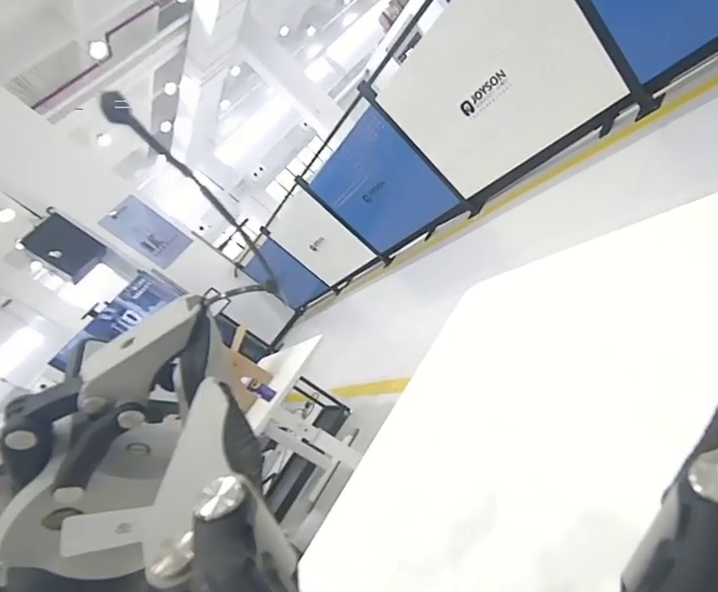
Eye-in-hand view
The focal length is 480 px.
Question: camera-to-pixel 221,122 minus camera-to-pixel 222,261?
Answer: About 1.42 metres.

Question: How far does pixel 7,139 sit from pixel 165,126?
Answer: roughly 2.41 metres

Question: What depth does the camera see pixel 165,126 at?
Answer: Maybe 7.73 metres.

Question: Which object, pixel 7,139 or pixel 293,51, has more distance to the camera?
Answer: Farther: pixel 293,51

